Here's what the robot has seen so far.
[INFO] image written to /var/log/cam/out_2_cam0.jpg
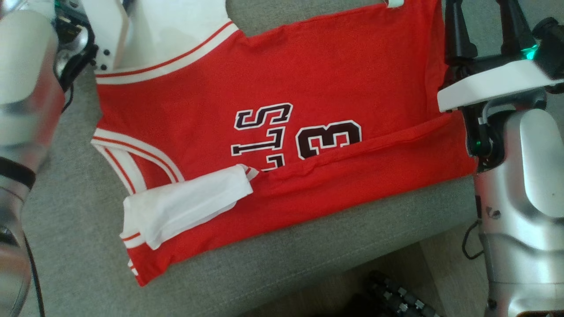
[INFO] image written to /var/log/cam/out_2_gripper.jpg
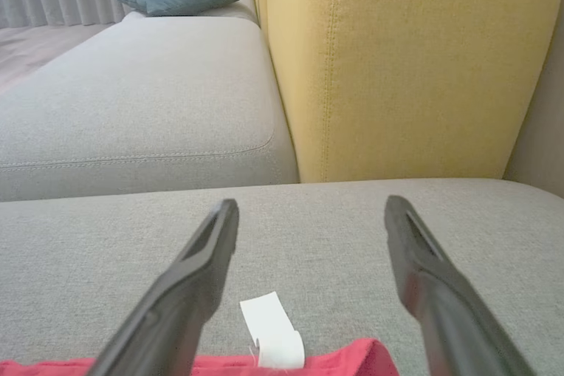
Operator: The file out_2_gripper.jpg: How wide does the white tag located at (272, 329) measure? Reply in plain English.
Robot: I'd say 26mm.
